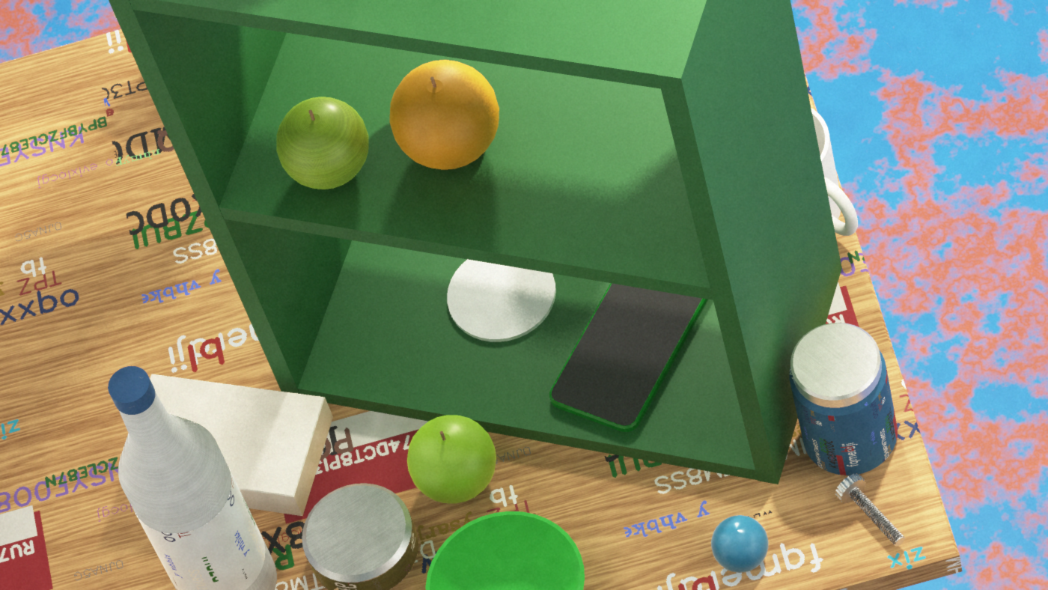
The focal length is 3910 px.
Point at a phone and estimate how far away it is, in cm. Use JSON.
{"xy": [624, 355], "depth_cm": 301.2}
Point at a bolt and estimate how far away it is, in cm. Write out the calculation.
Location: (855, 494)
Edges: (843, 481), (903, 541)
Size in pixels = sqrt((903 - 843)^2 + (541 - 481)^2) = 85 px
Physical size: about 6.4 cm
Depth = focal length * physical size / size in pixels = 3910 * 6.4 / 85 = 294.4 cm
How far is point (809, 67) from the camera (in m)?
4.23
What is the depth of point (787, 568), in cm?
291.8
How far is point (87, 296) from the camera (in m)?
3.16
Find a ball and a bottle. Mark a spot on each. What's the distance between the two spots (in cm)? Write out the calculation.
Ball: pixel (739, 543), depth: about 289.1 cm
Bottle: pixel (186, 495), depth: about 281.5 cm
Gap across the image: about 40.4 cm
Depth gap = 289.1 - 281.5 = 7.6 cm
Distance = sqrt(gap across the image^2 + depth gap^2) = sqrt(40.4^2 + 7.6^2) = 41.1 cm
